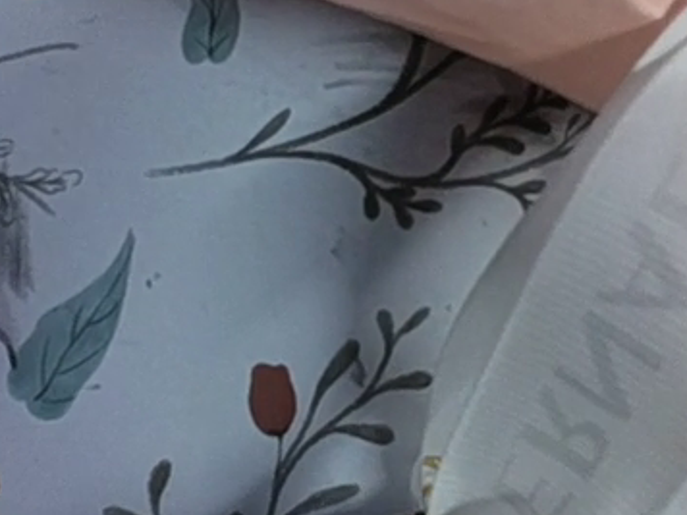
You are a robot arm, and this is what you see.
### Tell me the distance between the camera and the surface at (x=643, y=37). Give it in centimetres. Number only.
6.9

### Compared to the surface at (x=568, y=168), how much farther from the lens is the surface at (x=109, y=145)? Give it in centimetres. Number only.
3.8

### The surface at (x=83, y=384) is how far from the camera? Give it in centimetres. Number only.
9.6

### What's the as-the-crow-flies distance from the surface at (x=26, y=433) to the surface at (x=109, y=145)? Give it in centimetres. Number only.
4.8

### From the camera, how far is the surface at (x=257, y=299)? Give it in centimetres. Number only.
10.3

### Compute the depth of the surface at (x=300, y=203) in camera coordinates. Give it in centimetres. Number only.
10.6

